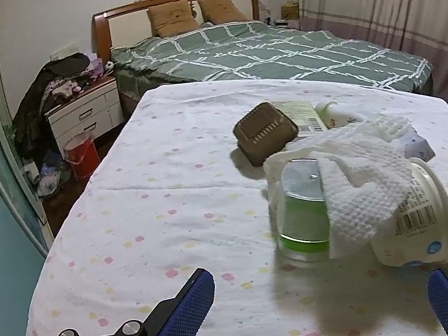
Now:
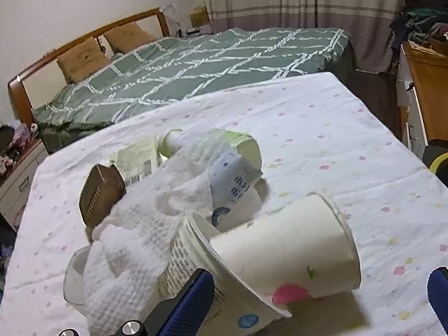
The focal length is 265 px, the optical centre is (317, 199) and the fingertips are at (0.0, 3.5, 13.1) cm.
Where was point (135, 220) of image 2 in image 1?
[358, 152]
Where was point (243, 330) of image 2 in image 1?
[426, 254]
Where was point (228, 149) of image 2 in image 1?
[412, 132]
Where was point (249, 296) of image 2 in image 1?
out of view
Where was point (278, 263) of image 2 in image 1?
out of view
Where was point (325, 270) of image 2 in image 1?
out of view
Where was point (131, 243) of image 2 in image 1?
[377, 164]
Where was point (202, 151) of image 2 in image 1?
[389, 126]
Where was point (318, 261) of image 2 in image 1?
out of view
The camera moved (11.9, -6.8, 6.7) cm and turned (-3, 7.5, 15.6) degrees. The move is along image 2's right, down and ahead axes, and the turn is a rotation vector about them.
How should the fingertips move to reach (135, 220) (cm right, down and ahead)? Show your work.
Match in image 1: (358, 152)
Lens distortion: too large to triangulate
Depth by eye ≈ 14.3 cm
Right of the camera ≈ -11.9 cm
Down from the camera ≈ 1.4 cm
Offset = (right, down, depth) − fingertips = (-11.9, 1.4, 14.3) − (0.0, 3.5, 13.1) = (-11.9, -2.1, 1.2) cm
Would the fingertips close on that exact spot? no
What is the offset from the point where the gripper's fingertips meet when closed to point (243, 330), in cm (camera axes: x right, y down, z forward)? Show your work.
Match in image 1: (426, 254)
Lens distortion: too large to triangulate
Depth by eye ≈ 13.9 cm
Right of the camera ≈ -4.4 cm
Down from the camera ≈ 7.7 cm
Offset = (right, down, depth) − fingertips = (-4.4, 7.7, 13.9) − (0.0, 3.5, 13.1) = (-4.4, 4.2, 0.8) cm
Would the fingertips close on that exact spot? no
